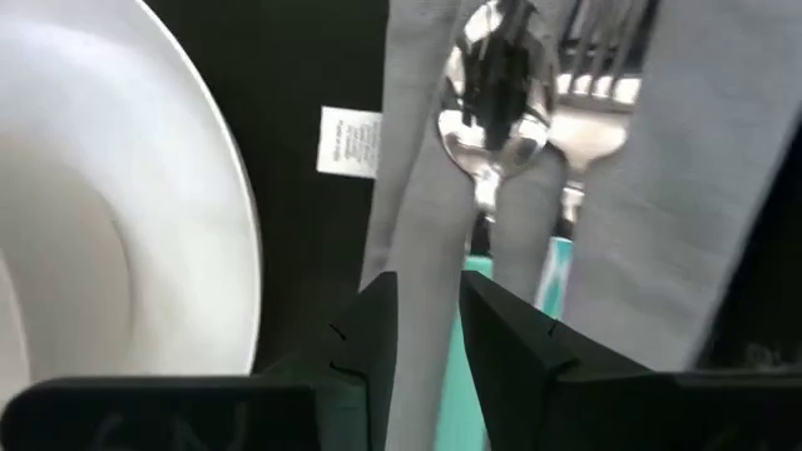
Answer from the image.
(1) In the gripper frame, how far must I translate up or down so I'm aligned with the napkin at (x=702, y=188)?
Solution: 1.9 cm up.
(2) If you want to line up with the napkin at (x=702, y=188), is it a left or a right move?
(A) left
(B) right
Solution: B
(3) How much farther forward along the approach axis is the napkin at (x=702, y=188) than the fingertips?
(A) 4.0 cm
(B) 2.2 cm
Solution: A
